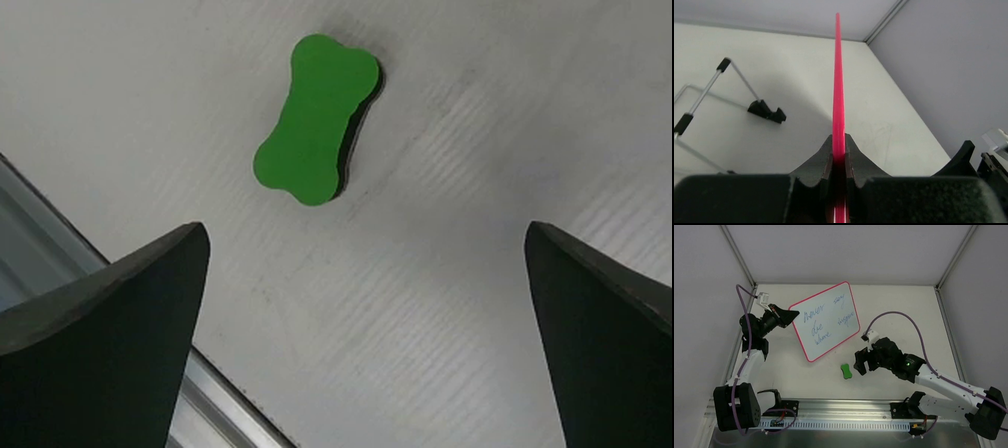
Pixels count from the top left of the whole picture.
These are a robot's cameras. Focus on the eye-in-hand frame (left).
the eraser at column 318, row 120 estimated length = 3in
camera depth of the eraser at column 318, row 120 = 10in
